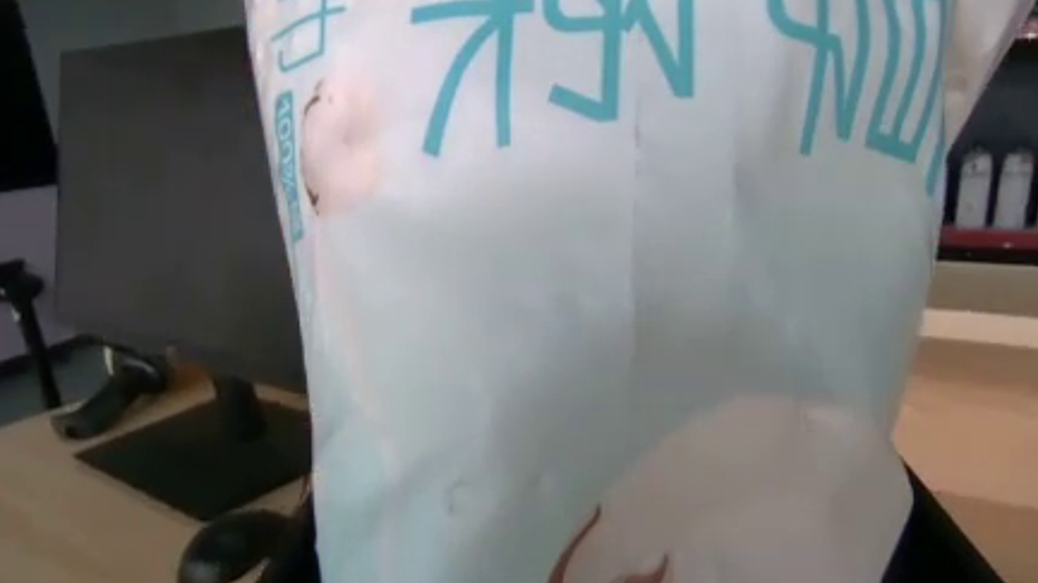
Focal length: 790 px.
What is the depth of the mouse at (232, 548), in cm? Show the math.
Actual span ≈ 4.2 cm
Edges: (218, 519), (246, 575)
Apparent span = sqrt((246 - 218)^2 + (575 - 519)^2) = 63 px
Depth = focal length * actual span / apparent span = 790 * 4.2 / 63 = 52.7 cm
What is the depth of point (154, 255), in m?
0.65
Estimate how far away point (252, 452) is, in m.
0.67
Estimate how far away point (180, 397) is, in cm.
84.3
